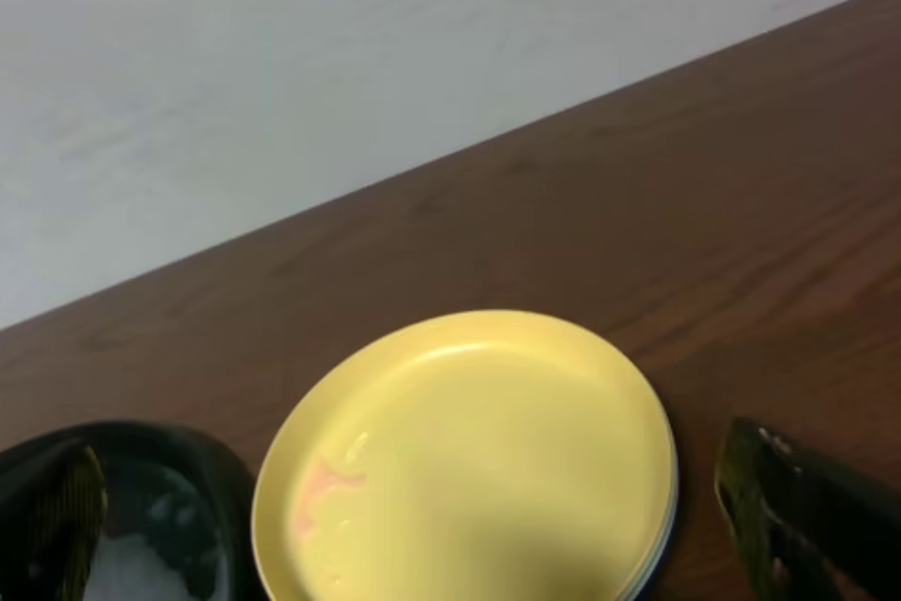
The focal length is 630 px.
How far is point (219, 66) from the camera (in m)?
0.579
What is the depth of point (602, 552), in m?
0.238
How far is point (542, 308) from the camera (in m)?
0.388
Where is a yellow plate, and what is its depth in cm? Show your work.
Pixel: (467, 479)
Endpoints: (267, 456), (673, 456)
Apparent size = 673 - 267 = 406 px
Physical size ≈ 19.1 cm
Distance from the camera = focal length · physical size / apparent size = 630 · 19.1 / 406 = 29.6 cm
